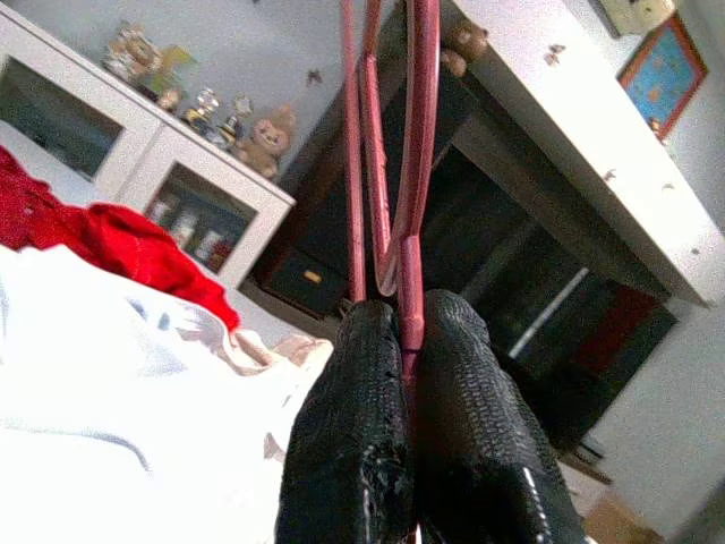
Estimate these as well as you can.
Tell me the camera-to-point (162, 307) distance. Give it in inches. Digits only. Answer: 14.1
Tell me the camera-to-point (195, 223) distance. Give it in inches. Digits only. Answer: 46.3
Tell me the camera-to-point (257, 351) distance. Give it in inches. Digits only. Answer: 20.0
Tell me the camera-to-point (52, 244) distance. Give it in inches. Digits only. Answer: 17.0
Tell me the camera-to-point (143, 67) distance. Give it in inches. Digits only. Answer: 49.1
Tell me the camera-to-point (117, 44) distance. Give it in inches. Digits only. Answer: 48.4
